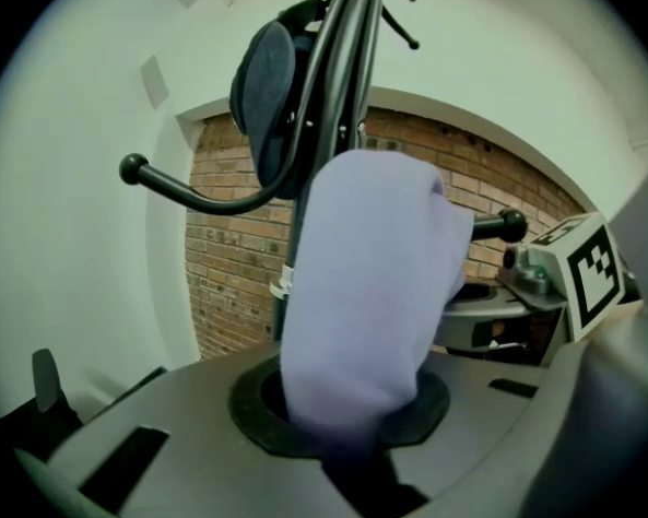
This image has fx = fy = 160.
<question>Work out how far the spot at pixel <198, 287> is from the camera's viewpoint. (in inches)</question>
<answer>roughly 27.2 inches</answer>
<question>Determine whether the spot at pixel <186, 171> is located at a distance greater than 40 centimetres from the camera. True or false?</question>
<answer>true</answer>
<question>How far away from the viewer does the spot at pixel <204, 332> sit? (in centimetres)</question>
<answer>roughly 74.5 centimetres</answer>
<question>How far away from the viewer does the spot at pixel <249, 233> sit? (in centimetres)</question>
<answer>roughly 58.9 centimetres</answer>
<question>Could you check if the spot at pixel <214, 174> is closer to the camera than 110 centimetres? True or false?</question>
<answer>true</answer>
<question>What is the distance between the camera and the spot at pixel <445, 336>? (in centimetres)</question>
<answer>roughly 9.3 centimetres</answer>
